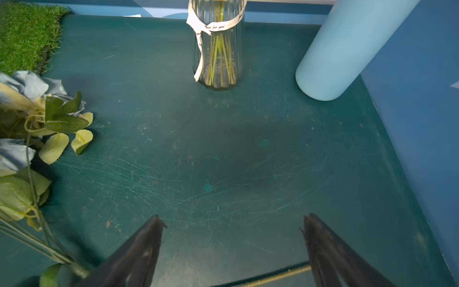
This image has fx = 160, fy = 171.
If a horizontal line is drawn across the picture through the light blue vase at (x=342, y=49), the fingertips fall below it.
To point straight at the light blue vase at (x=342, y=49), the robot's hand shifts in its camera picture up.
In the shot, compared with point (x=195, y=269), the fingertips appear higher.
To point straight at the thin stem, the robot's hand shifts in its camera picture down.
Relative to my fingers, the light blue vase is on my right.
